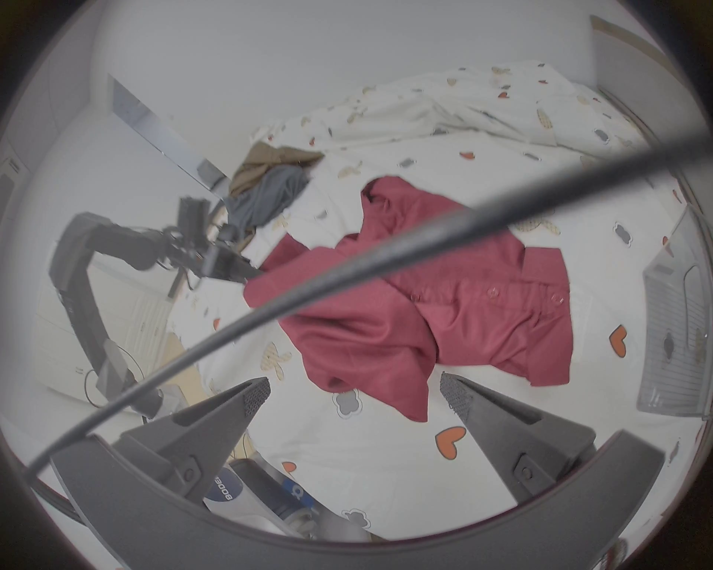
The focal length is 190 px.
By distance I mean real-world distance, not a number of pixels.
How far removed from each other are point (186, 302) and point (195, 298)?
12.4 cm

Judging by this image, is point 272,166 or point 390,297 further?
point 272,166

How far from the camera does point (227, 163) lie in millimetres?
1595

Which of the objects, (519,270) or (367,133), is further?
(367,133)

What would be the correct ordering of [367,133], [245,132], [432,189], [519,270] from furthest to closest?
[245,132] → [367,133] → [432,189] → [519,270]

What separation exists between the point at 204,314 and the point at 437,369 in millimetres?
725

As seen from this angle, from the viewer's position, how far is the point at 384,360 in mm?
177

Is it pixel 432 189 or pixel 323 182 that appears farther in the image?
pixel 323 182

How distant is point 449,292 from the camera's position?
0.21 meters

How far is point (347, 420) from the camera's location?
240 mm

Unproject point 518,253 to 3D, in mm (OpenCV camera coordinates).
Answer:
(197, -39, 190)

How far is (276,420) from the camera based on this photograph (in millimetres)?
285

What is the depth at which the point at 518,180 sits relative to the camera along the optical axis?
0.854 feet

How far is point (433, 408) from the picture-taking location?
202mm

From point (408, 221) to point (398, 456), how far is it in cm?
30.8

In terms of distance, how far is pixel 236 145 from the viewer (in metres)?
1.32

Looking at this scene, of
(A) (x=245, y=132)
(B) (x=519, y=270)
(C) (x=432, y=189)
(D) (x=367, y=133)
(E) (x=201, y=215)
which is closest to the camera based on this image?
(B) (x=519, y=270)

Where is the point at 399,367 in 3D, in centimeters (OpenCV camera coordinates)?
(4.0, 7.6, 16.9)

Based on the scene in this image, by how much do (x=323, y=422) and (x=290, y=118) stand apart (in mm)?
1362

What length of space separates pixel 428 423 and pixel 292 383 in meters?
0.23

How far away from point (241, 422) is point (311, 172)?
2.406 feet

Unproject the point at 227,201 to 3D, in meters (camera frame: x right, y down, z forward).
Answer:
(-0.430, -0.278, 0.535)

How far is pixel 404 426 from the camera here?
207 mm
